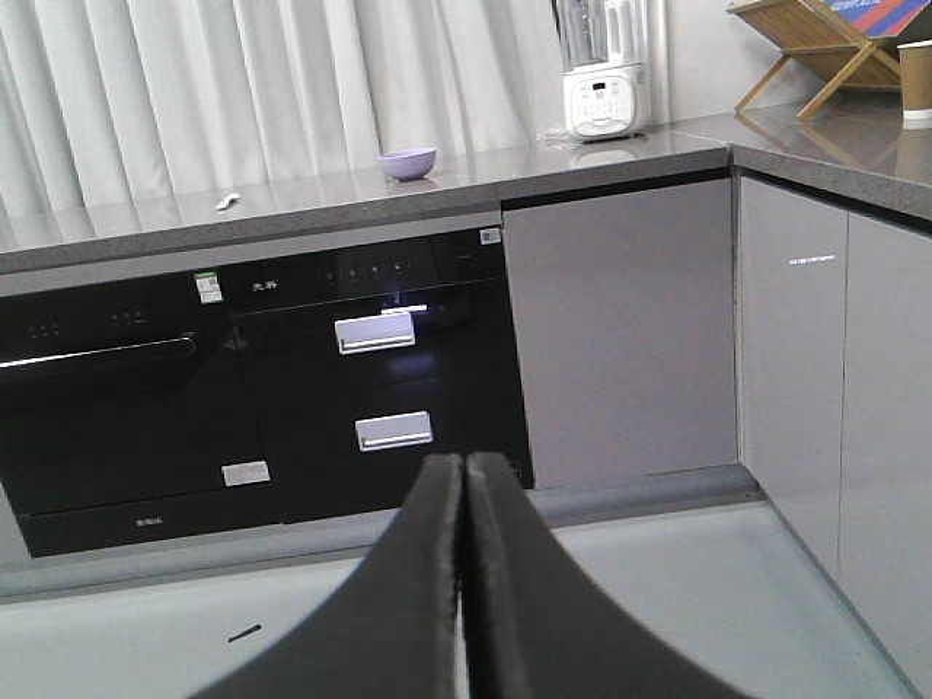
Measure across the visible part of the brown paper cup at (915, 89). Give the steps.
True size ≈ 12.8 cm
Endpoints: (915, 42), (915, 120)
Size in pixels = 120 - 42 = 78 px
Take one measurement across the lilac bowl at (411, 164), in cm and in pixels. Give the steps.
True size ≈ 11.2 cm
Endpoints: (382, 164), (433, 164)
Size in pixels = 433 - 382 = 51 px
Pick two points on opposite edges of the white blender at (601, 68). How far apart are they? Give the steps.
True size ≈ 19.0 cm
Endpoints: (566, 71), (645, 65)
Size in pixels = √((645 - 566)² + (71 - 65)²) = 79 px
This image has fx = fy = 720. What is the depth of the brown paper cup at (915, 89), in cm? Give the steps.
Distance from the camera = focal length × true size / size in pixels = 720 × 12.8 / 78 = 118.2 cm
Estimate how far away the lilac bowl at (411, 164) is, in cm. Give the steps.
Distance from the camera = focal length × true size / size in pixels = 720 × 11.2 / 51 = 158.1 cm
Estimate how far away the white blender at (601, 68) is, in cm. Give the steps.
Distance from the camera = focal length × true size / size in pixels = 720 × 19.0 / 79 = 173.2 cm
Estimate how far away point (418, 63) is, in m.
1.935
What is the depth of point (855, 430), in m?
1.090
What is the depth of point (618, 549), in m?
1.590
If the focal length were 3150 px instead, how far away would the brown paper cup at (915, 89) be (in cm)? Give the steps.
Distance from the camera = focal length × true size / size in pixels = 3150 × 12.8 / 78 = 516.9 cm
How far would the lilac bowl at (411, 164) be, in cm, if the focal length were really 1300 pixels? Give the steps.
Distance from the camera = focal length × true size / size in pixels = 1300 × 11.2 / 51 = 285.5 cm
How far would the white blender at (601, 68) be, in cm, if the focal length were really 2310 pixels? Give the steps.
Distance from the camera = focal length × true size / size in pixels = 2310 × 19.0 / 79 = 555.6 cm
